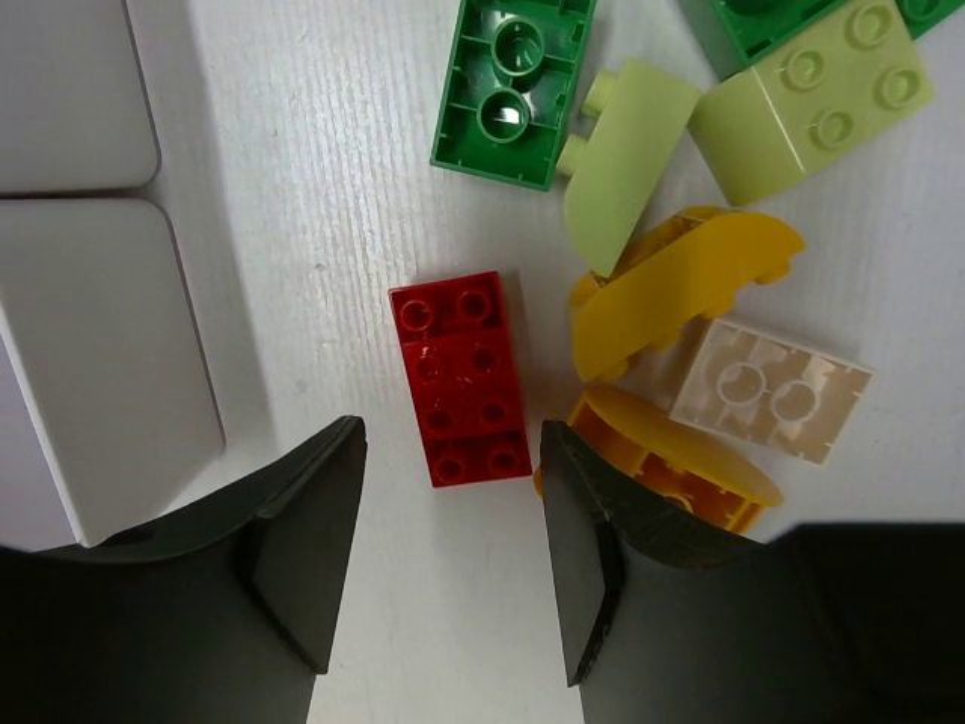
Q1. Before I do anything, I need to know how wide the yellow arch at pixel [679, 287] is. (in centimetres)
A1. 1.9 centimetres

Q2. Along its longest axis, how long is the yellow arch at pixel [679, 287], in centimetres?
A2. 5.9 centimetres

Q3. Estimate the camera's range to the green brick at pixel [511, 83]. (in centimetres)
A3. 14.7 centimetres

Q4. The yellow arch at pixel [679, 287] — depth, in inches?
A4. 5.8 inches

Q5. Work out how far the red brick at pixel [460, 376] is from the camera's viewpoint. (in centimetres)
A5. 17.1 centimetres

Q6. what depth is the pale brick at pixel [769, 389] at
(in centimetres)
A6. 16.4 centimetres

